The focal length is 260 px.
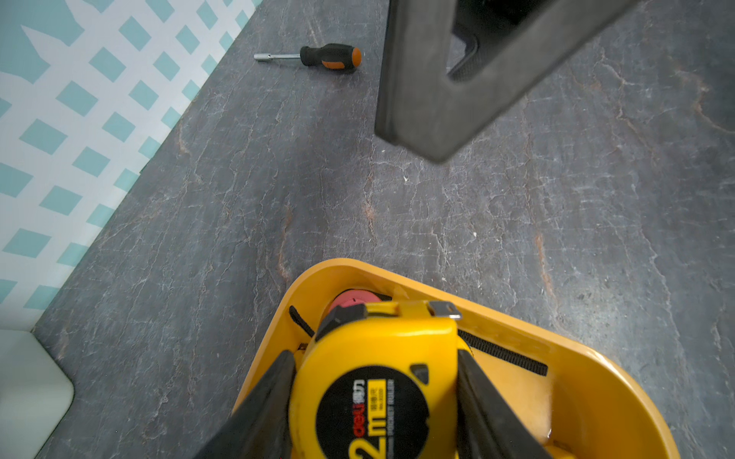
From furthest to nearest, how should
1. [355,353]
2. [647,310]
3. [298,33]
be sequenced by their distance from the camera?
[298,33], [647,310], [355,353]

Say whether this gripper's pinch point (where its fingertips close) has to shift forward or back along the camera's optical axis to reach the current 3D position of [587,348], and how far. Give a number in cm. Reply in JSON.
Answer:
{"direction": "forward", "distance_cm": 5.2}

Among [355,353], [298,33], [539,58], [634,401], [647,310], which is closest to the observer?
[539,58]

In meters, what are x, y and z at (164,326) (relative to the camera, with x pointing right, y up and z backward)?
(-0.230, -0.109, -0.286)

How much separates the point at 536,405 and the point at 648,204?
19.2cm

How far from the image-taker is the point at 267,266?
287 mm

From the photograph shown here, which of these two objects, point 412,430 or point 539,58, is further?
point 412,430

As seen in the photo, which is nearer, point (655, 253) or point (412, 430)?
point (412, 430)

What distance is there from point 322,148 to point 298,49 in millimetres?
213

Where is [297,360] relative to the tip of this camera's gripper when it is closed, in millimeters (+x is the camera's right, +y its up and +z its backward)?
(-61, -57, -117)

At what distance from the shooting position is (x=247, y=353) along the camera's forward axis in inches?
10.01

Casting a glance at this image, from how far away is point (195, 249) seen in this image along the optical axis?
317 millimetres

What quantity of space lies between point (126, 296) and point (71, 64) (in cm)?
28.6

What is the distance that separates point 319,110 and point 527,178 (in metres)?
0.274

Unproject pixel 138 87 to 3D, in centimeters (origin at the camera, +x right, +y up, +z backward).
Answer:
(-35.6, 19.2, -39.1)

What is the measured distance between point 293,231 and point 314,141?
0.394 ft

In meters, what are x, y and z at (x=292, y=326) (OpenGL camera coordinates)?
(-0.063, -0.078, -0.205)

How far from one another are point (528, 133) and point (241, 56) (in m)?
0.480

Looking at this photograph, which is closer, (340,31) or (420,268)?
(420,268)

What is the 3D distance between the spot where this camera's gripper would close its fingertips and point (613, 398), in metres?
0.159

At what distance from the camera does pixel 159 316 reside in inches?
11.49

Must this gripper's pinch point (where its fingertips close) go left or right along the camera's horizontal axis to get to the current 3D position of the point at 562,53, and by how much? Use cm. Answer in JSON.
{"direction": "right", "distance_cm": 3.6}

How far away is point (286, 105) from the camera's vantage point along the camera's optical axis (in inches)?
15.02

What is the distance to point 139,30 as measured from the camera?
37.7 cm

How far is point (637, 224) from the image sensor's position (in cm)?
22.4

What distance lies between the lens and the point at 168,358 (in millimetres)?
270

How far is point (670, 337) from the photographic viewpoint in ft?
0.627
